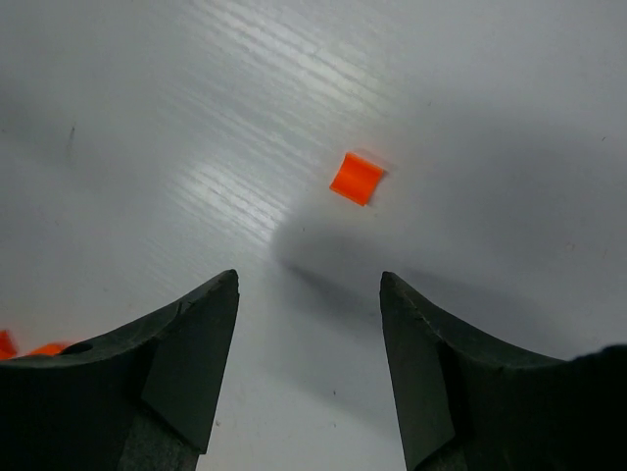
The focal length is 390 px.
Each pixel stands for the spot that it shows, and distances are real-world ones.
| line length the spot at (42, 186) to the spot at (165, 347) | 156 millimetres |
| extra camera distance the spot at (26, 30) compared to the spot at (165, 347) | 86 millimetres |
| measured depth of the spot at (42, 186) | 188 millimetres |
